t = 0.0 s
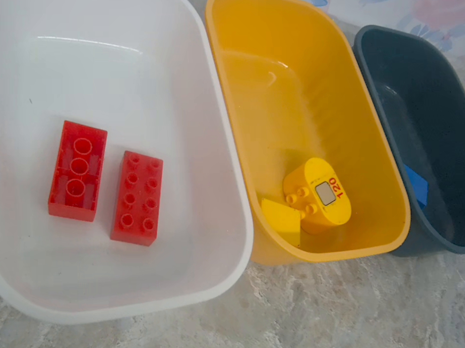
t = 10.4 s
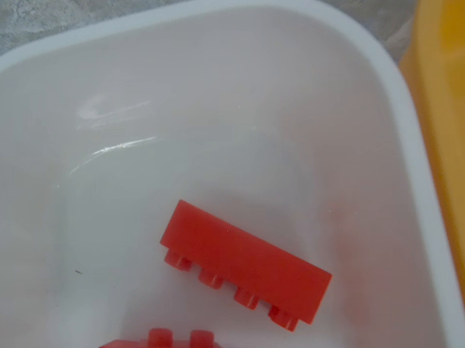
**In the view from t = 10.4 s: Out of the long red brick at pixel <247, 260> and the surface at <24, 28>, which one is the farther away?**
the surface at <24, 28>

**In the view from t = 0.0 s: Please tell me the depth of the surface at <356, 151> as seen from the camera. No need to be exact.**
around 0.36 meters

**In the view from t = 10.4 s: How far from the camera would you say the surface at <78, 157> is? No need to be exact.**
around 0.17 meters

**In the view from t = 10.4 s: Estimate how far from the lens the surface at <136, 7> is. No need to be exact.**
around 0.20 meters

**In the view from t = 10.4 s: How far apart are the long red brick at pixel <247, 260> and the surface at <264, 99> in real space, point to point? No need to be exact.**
around 0.07 meters

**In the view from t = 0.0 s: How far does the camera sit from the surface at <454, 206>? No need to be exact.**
around 0.44 meters

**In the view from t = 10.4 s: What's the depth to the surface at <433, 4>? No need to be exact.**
around 0.11 meters

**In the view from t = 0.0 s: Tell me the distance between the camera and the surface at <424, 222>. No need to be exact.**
around 0.32 meters

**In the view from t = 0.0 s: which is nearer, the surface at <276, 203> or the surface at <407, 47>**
the surface at <276, 203>

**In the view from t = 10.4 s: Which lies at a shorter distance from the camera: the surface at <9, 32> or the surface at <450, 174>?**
the surface at <450, 174>

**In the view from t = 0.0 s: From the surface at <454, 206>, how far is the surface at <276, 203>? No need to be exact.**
around 0.27 meters

